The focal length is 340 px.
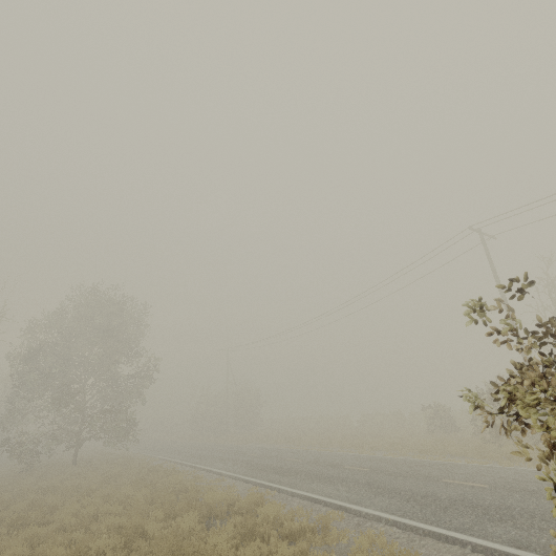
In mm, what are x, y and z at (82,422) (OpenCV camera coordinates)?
(-14529, 10678, 24551)

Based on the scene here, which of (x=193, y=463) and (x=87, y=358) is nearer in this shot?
(x=193, y=463)

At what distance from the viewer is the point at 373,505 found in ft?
33.5

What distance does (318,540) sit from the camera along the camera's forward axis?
8.16 metres

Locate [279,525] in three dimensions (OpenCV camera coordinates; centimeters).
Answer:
(0, 672, 942)

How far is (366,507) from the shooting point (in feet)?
33.2

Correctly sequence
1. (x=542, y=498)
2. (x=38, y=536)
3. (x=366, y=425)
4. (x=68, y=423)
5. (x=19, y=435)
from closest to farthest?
(x=542, y=498) < (x=38, y=536) < (x=19, y=435) < (x=68, y=423) < (x=366, y=425)

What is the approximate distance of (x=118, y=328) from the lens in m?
26.2

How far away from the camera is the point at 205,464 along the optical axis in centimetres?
2141

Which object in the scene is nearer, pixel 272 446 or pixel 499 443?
pixel 499 443

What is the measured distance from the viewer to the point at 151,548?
27.1ft

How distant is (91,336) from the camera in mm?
26206

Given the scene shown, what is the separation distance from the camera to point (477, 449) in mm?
16398

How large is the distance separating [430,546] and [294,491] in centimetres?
617

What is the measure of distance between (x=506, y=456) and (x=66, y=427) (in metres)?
30.8

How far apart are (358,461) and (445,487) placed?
6639 millimetres

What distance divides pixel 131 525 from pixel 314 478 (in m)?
7.20

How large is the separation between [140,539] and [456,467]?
1178cm

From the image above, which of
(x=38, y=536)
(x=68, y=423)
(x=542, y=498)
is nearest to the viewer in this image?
(x=542, y=498)

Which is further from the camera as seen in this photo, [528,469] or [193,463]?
[193,463]

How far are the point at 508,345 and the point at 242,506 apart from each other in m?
10.3
